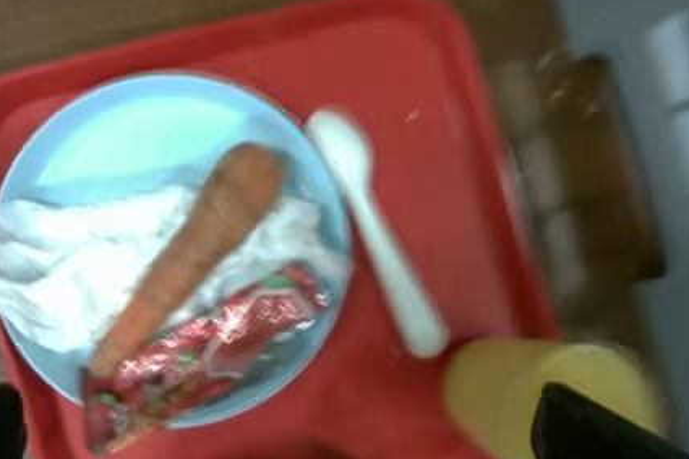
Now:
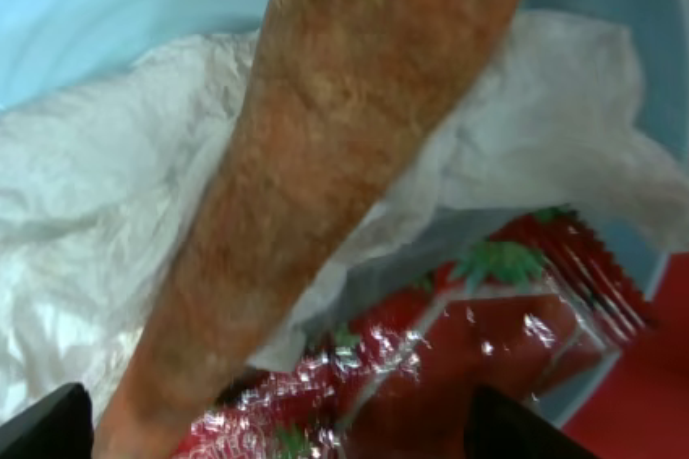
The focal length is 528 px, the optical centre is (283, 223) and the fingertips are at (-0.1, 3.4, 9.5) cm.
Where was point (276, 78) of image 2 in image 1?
[203, 202]
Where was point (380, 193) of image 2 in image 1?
[235, 246]
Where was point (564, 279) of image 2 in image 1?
[299, 288]
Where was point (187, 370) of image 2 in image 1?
[153, 302]
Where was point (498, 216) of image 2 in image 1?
[276, 262]
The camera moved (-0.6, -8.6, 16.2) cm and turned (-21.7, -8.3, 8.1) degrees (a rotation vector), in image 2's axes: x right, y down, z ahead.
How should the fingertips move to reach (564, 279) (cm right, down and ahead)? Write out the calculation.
Match in image 1: (299, 288)
Lens distortion: small
Without the rotation = (299, 288) rotated by (21.7, 8.3, -8.1) degrees = (373, 76)
Shift in y = 76 - 279 = -203 px
Pixels from centre = 76 - 223 = -147 px
Depth = (focal length · move down - pixels from centre · move ahead) / shift = (528 · (-8.6) - (-147) · 16.2) / (-203) = (-4540.8 - (-2381.4)) / (-203) = -2159.4 / (-203) = 10.6 cm
Right of the camera = (x - centre x) · depth / focal length = (564 - 283) · 10.6 / 528 = 5.6 cm
Down from the camera = (y - centre y) · depth / focal length = (279 - 223) · 10.6 / 528 = 1.1 cm
From the fingertips = (right, down, depth) - fingertips = (5.6, 1.1, 10.6) - (-0.1, 3.4, 9.5) = (5.7, -2.3, 1.1) cm
Is that point where the fingertips would close? no
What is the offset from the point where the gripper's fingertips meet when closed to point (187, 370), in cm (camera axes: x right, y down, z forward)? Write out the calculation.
Match in image 1: (153, 302)
Lens distortion: small
Without the rotation = (153, 302) rotated by (21.7, 8.3, -8.1) degrees = (230, 112)
Shift in y = 112 - 370 = -258 px
Pixels from centre = 112 - 223 = -111 px
Depth = (focal length · move down - pixels from centre · move ahead) / shift = (528 · (-8.6) - (-111) · 16.2) / (-258) = (-4540.8 - (-1798.2)) / (-258) = -2742.6 / (-258) = 10.6 cm
Right of the camera = (x - centre x) · depth / focal length = (187 - 283) · 10.6 / 528 = -1.9 cm
Down from the camera = (y - centre y) · depth / focal length = (370 - 223) · 10.6 / 528 = 3.0 cm
From the fingertips = (right, down, depth) - fingertips = (-1.9, 3.0, 10.6) - (-0.1, 3.4, 9.5) = (-1.8, -0.4, 1.1) cm
Is that point where the fingertips would close? maybe
